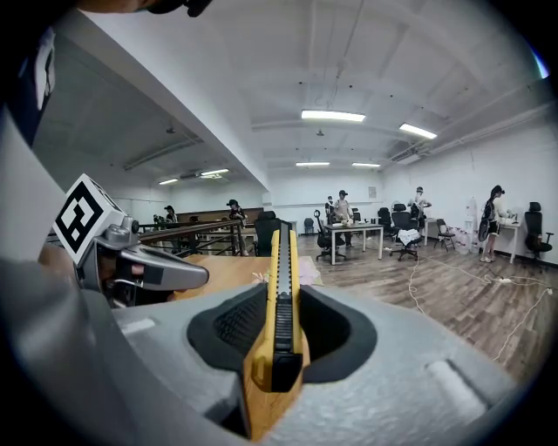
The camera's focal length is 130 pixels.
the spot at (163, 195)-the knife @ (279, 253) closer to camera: The knife @ (279, 253).
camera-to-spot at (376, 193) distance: 5.58 m.
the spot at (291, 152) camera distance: 4.82 m.
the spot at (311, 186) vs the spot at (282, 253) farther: The spot at (311, 186).
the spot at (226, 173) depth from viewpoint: 5.58 m.
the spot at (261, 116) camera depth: 2.87 m.
